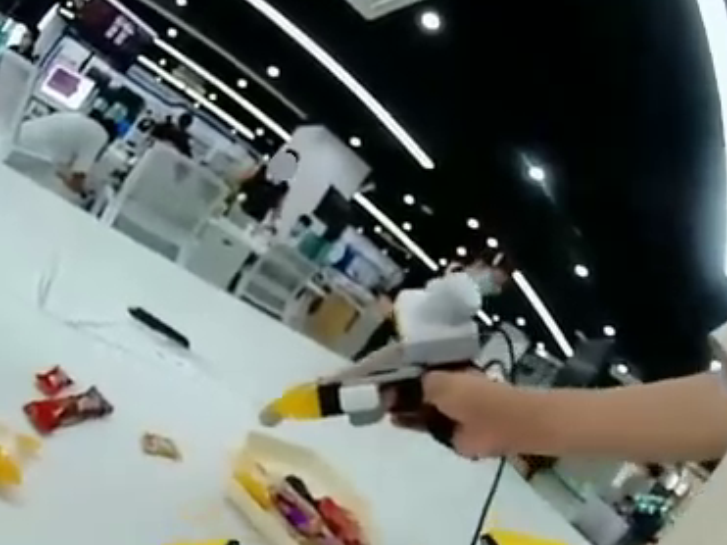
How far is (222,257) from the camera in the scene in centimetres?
286.6

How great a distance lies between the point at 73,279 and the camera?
0.548 metres

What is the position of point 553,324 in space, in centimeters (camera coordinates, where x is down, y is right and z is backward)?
(61.0, 251.9, -508.0)

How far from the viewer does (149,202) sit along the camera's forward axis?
179.1 centimetres

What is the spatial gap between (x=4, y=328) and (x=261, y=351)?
614mm

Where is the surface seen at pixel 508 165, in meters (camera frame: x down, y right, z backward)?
(-1.124, 1.456, -3.970)

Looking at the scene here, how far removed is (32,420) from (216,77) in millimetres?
6250

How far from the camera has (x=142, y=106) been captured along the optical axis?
5104 mm

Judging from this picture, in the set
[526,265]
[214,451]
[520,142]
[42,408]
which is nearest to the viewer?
[42,408]

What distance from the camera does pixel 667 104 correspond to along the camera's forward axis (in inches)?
81.74

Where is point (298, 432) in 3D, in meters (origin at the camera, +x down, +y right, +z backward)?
(0.255, -0.105, -0.630)

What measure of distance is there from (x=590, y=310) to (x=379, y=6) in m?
4.251

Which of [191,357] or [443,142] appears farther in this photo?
[443,142]

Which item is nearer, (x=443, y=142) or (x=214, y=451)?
(x=214, y=451)

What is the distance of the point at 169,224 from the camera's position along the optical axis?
1.892 metres

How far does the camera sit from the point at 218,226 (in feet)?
9.189

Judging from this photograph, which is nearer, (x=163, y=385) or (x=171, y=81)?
(x=163, y=385)

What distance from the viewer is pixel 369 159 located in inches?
213.85

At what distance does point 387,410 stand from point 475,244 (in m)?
4.999

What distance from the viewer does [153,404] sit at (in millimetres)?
423

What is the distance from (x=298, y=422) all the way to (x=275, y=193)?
3.782 m

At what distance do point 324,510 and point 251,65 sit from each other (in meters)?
5.767

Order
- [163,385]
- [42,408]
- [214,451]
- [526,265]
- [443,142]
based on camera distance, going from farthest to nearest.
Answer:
[526,265], [443,142], [163,385], [214,451], [42,408]
